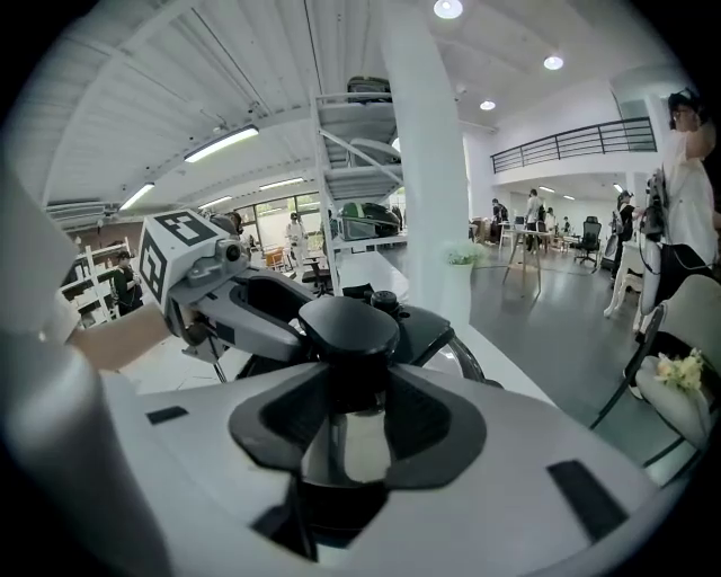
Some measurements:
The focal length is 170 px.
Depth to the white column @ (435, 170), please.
63.3 cm.
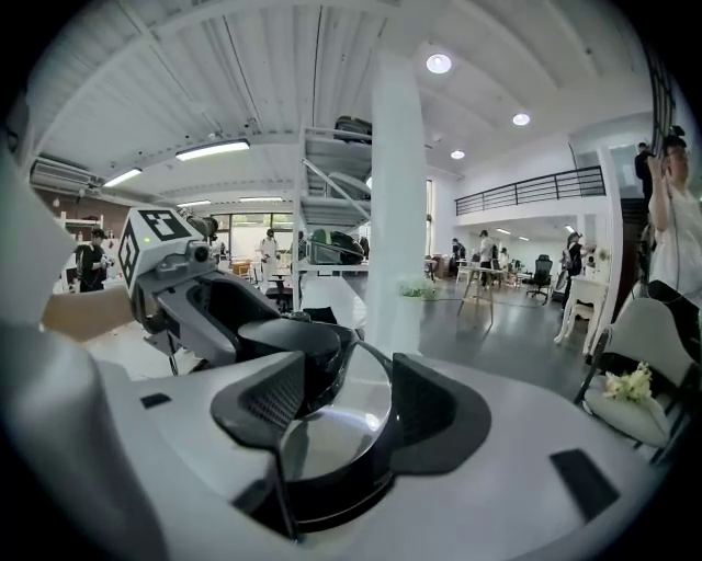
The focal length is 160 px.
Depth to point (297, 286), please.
97.1 cm.
